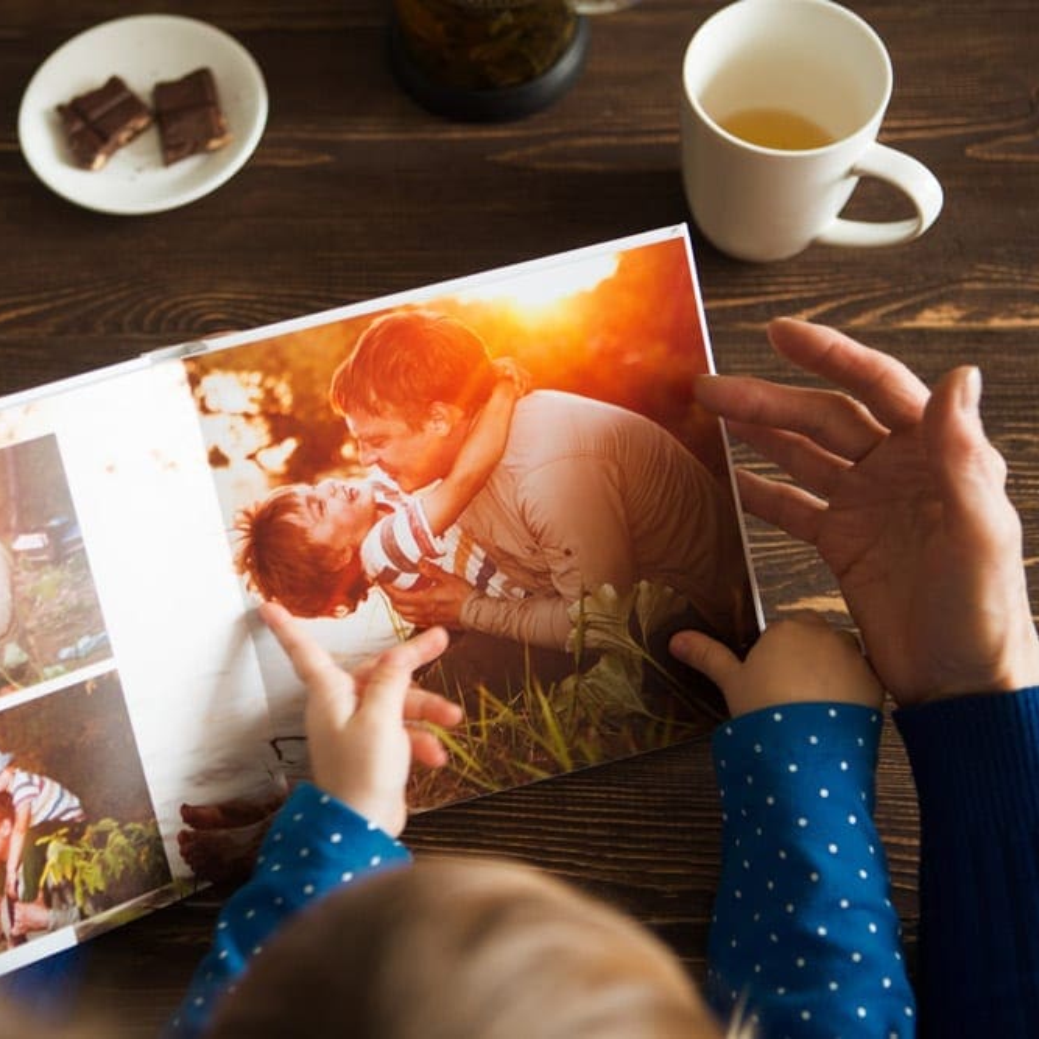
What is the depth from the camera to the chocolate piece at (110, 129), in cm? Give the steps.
Edge pixels: (66, 146), (147, 103)
True span across the view: about 5.0 cm
Span in pixels = sqrt((147 - 66)^2 + (146 - 103)^2) = 92 px
Focal length: about 1340 px
Distance from the camera = focal length * true span / span in pixels = 1340 * 5.0 / 92 = 72.8 cm
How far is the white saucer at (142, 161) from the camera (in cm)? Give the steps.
Edge pixels: (16, 115), (269, 114)
True span across the view: about 14.0 cm
Span in pixels = sqrt((269 - 16)^2 + (115 - 114)^2) = 253 px
Distance from the camera = focal length * true span / span in pixels = 1340 * 14.0 / 253 = 74.2 cm
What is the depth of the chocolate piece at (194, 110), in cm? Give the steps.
Edge pixels: (178, 77), (197, 155)
True span across the view: about 4.4 cm
Span in pixels = sqrt((197 - 178)^2 + (155 - 77)^2) = 80 px
Distance from the camera = focal length * true span / span in pixels = 1340 * 4.4 / 80 = 73.7 cm
